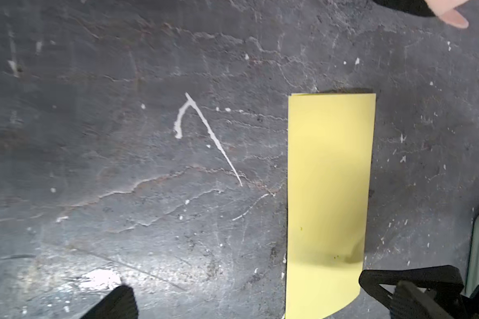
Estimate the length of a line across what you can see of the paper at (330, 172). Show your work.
True span ≈ 20.5 cm
Endpoints: (328, 315), (332, 93)
Span in the image = √((332 − 328)² + (315 − 93)²) = 222 px
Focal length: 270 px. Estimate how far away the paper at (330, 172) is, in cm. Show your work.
Distance = focal length × true span / span in the image = 270 × 20.5 / 222 = 24.9 cm
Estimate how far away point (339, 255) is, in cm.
27.0
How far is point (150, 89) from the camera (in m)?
0.149
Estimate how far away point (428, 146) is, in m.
0.338
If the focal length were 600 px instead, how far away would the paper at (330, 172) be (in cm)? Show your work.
Distance = focal length × true span / span in the image = 600 × 20.5 / 222 = 55.4 cm
